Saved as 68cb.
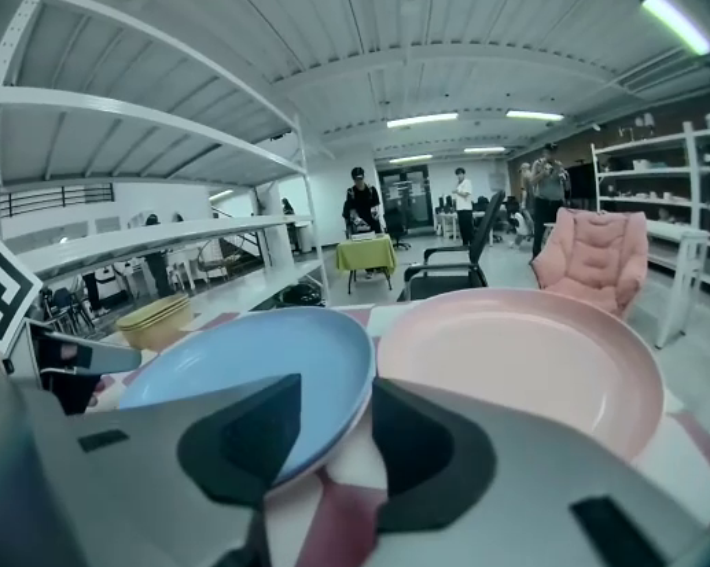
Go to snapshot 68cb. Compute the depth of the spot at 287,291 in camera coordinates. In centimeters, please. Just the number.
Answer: 184
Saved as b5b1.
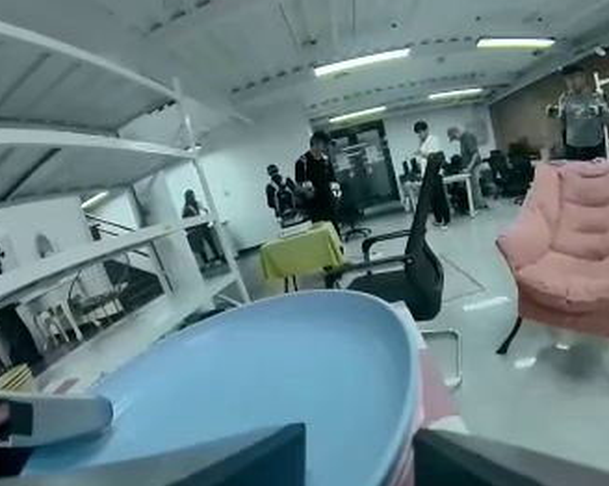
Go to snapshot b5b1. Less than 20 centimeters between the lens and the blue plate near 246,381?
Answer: Yes
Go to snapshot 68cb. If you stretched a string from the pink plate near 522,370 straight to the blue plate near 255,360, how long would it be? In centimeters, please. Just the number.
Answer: 29
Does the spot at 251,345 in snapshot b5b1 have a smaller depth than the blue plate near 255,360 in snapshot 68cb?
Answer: Yes
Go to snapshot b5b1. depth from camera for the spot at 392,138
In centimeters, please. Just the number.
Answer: 540
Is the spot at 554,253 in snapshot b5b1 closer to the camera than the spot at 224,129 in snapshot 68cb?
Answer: Yes
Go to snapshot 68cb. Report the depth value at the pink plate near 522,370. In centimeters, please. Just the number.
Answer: 16
